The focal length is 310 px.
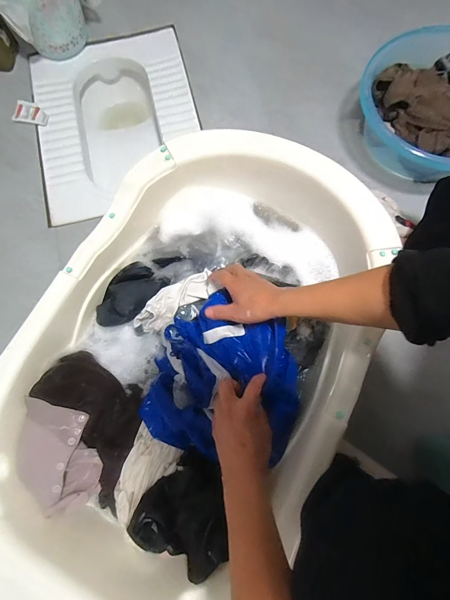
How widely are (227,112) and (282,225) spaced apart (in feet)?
1.436

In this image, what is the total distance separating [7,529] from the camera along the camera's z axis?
42.3 cm

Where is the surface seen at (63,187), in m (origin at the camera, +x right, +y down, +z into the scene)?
(-0.418, -0.291, 0.805)

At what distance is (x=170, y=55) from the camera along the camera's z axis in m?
0.927

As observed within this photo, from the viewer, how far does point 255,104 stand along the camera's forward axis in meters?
0.857

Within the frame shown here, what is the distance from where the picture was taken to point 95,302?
0.598m

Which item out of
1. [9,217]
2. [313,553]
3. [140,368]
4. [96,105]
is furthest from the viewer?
[96,105]

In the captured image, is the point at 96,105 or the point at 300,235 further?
the point at 96,105

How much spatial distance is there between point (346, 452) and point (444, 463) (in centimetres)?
15.5

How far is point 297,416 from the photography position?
1.714ft

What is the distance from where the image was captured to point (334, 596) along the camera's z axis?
12.62 inches

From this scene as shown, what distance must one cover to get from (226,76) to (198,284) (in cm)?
65.3

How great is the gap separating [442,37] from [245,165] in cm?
59.4

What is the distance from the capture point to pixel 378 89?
69.8cm

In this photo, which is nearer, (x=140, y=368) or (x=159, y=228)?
(x=140, y=368)

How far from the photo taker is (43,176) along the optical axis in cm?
81.5

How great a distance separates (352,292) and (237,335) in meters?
0.214

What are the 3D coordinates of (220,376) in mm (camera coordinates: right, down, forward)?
(-7, 119, 483)

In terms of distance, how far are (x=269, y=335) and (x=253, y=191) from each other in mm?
306

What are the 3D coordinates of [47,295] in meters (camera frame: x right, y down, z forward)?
(-0.296, -0.007, 0.518)

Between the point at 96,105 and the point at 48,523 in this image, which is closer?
the point at 48,523

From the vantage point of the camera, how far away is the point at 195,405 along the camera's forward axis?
482 mm

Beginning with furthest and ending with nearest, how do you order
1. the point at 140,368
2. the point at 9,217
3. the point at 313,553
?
1. the point at 9,217
2. the point at 140,368
3. the point at 313,553
